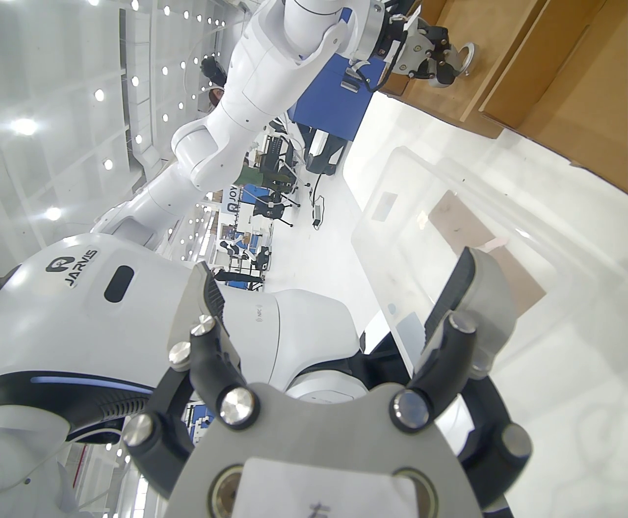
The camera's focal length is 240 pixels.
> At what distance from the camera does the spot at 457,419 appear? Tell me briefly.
Seen from the camera, the spot at 457,419 lies at a depth of 301 millimetres.
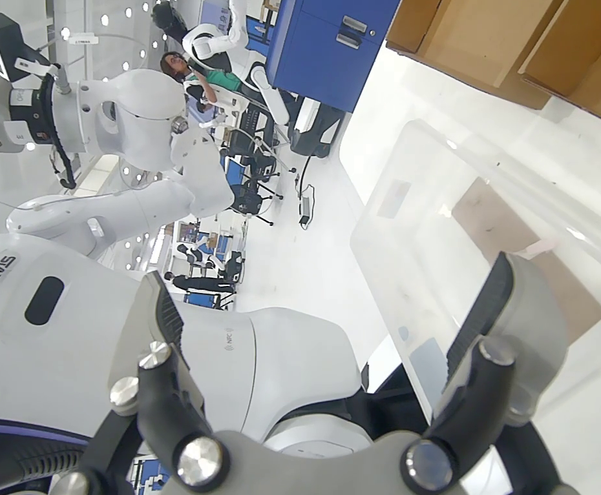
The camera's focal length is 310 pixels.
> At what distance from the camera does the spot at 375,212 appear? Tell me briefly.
Seen from the camera, the spot at 375,212 lies at a depth of 446 millimetres.
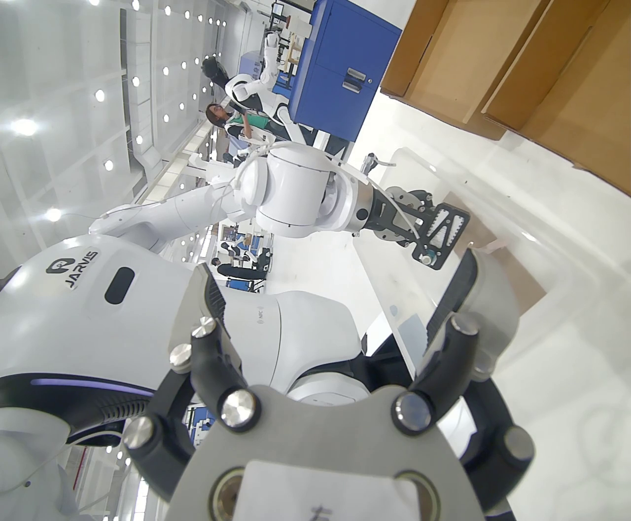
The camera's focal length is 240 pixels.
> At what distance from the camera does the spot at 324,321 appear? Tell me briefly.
Seen from the camera, the spot at 324,321 lies at a depth of 514 millimetres.
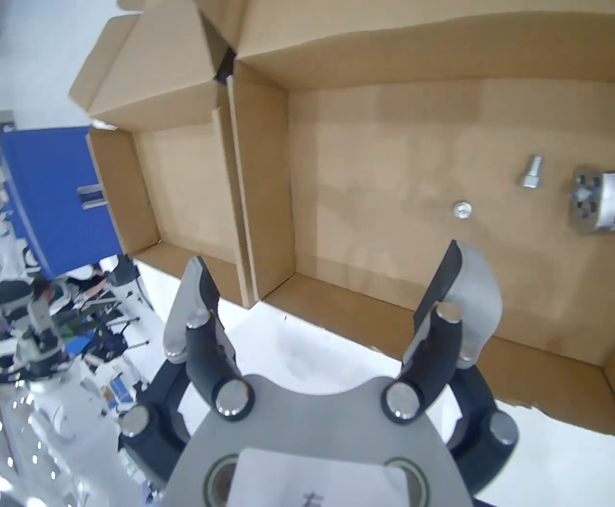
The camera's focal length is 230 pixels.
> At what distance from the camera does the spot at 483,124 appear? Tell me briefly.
Seen from the camera, the spot at 483,124 lies at a depth of 157 millimetres.
